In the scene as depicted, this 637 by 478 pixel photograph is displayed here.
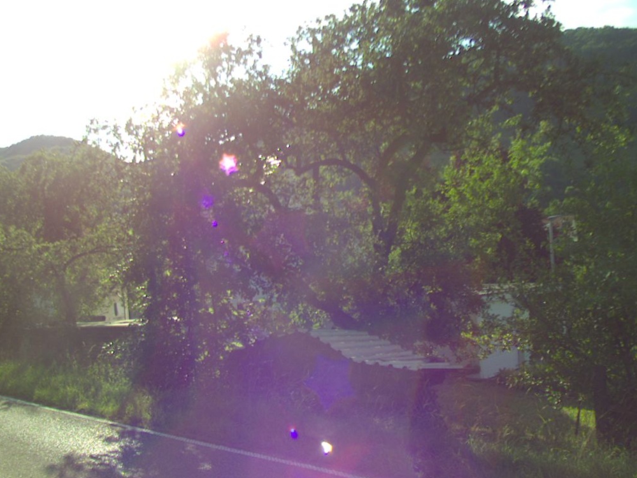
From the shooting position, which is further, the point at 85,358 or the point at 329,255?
the point at 85,358

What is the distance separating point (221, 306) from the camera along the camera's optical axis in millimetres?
9993

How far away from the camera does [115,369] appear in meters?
10.8

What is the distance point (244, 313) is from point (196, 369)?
1.89 meters

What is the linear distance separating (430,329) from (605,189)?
169 inches

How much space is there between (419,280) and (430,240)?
2.43 ft

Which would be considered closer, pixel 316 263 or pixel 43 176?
pixel 316 263

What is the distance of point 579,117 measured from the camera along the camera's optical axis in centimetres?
906

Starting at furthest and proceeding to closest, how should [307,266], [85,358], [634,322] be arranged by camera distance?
[85,358]
[307,266]
[634,322]

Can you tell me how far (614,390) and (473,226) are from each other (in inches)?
208

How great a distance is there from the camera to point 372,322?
12.2 m

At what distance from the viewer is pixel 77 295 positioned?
12.4 metres

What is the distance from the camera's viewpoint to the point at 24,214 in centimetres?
2148

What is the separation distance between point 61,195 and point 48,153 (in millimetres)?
1517

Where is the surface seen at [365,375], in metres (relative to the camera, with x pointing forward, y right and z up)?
(8.63, 0.62, -1.79)

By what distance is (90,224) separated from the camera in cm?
2304

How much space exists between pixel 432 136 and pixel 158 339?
17.6ft

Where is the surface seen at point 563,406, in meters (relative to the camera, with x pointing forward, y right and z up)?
(13.63, 4.94, -3.35)

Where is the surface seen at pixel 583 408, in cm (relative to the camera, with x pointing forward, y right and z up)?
(1350, 528, -334)

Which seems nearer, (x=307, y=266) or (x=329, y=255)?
(x=307, y=266)

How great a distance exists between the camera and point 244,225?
30.5ft

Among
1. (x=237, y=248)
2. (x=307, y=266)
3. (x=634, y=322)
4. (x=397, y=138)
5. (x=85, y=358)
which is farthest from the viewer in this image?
(x=85, y=358)

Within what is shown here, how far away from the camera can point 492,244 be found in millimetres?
12857
